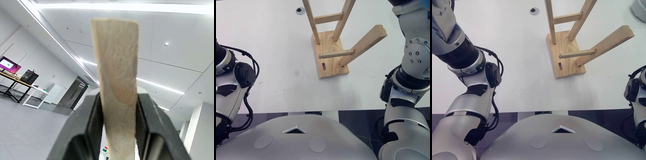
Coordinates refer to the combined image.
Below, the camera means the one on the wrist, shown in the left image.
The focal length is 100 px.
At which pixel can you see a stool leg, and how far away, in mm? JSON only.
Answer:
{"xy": [117, 60], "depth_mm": 62}

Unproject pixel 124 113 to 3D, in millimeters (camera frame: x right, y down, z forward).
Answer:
(9, 20, 70)

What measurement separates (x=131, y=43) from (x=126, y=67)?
0.014m

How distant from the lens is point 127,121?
2.88 inches

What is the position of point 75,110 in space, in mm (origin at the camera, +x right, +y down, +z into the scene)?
(-22, 16, 63)

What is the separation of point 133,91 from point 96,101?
0.087 feet

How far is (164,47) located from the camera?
2.004m

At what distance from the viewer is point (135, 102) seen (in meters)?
0.068

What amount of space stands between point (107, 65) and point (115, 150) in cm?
7.0

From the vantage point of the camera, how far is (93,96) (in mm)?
74

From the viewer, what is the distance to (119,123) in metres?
0.074

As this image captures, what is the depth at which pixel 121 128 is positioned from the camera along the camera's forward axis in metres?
0.076

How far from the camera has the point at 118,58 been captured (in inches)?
2.43

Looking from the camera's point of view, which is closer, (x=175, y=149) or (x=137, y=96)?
(x=175, y=149)

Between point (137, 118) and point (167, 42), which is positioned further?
point (167, 42)

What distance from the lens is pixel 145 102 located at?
6.6cm

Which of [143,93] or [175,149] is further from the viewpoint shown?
[143,93]

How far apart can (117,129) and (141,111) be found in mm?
26
